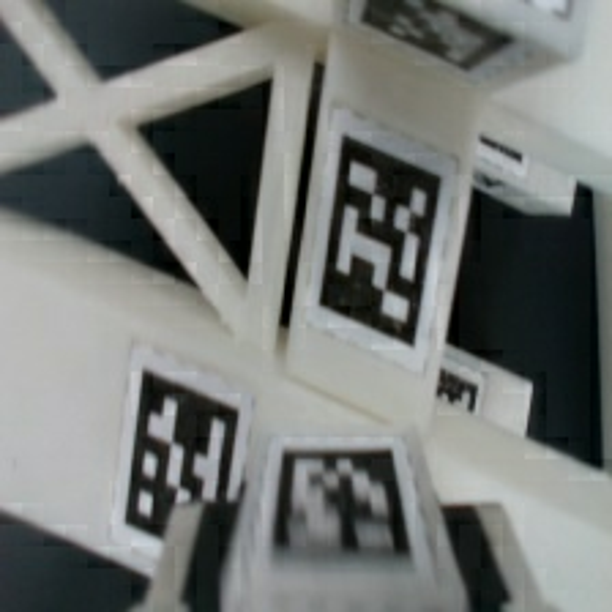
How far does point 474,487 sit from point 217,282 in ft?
0.205

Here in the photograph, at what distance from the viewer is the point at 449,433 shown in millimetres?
100

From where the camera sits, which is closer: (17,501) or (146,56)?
(17,501)

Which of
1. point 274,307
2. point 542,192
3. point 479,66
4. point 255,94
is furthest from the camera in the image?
point 255,94

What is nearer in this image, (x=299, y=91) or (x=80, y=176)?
(x=299, y=91)

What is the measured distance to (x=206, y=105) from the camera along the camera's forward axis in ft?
0.582

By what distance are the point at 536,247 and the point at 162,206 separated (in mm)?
155

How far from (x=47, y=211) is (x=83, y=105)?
0.357 ft

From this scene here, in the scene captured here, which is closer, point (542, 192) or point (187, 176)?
point (542, 192)

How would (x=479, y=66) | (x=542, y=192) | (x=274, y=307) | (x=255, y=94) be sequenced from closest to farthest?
(x=479, y=66) < (x=274, y=307) < (x=542, y=192) < (x=255, y=94)

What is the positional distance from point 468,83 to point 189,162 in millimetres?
126

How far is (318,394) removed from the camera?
91 millimetres

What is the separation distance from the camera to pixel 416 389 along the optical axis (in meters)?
0.091

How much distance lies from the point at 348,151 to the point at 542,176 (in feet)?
0.336

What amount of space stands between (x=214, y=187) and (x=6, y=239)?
94 millimetres

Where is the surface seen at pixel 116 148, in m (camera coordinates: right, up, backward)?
(-0.043, 0.019, -0.095)

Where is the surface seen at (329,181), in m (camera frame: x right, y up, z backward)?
(0.004, 0.014, -0.087)

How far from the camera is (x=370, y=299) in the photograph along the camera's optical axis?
8.9 centimetres

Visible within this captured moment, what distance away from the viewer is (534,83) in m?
0.087

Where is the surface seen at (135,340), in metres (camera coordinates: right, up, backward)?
(-0.037, -0.005, -0.091)

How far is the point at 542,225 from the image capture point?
0.182 meters

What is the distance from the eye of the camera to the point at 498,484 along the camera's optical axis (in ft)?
0.315

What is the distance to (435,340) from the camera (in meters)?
0.089
